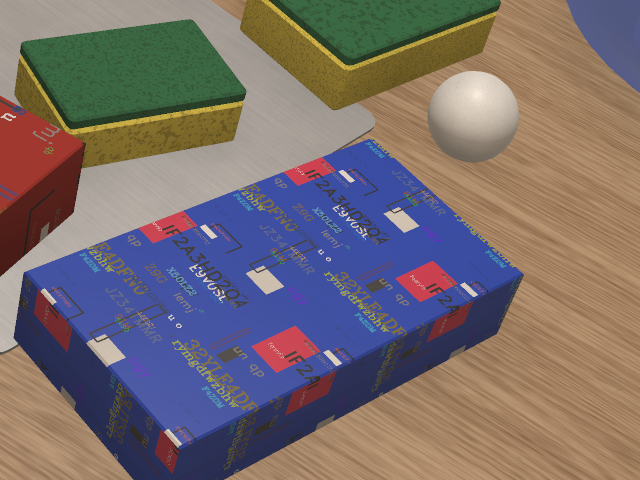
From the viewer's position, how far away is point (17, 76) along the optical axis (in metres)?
0.669

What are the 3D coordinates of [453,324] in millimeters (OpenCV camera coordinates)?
(53, 33, 600)

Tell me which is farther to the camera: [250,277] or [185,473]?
[250,277]

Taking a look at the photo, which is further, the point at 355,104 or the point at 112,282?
the point at 355,104

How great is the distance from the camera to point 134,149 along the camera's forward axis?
66.0 cm

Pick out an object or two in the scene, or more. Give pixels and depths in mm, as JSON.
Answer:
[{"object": "sponge", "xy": [132, 90], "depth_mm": 652}, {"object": "box", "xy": [261, 313], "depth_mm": 564}]

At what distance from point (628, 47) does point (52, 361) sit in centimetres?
40.4

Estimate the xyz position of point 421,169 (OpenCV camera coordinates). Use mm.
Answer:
(47, -33, 713)

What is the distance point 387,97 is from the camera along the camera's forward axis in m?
0.749

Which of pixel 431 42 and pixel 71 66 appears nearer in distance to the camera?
pixel 71 66

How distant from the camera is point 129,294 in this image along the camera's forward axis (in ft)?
1.820

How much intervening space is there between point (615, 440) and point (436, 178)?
160 mm

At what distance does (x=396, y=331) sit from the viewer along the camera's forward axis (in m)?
0.574

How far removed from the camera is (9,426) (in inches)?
21.52

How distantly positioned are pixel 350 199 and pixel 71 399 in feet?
0.474

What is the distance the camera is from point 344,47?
70.8cm

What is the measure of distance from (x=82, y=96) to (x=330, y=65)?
130 mm

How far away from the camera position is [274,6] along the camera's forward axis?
0.731 m
